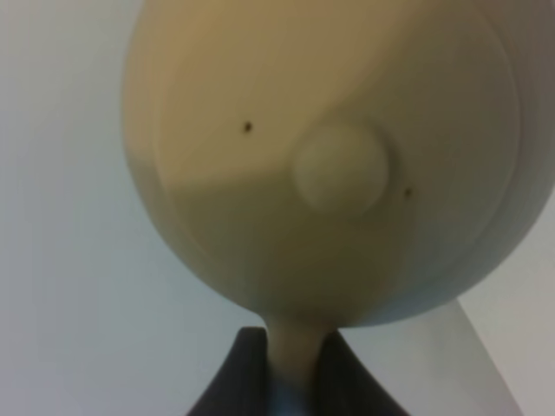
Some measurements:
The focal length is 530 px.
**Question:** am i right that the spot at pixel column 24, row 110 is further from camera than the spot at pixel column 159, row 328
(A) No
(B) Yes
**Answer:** (A)

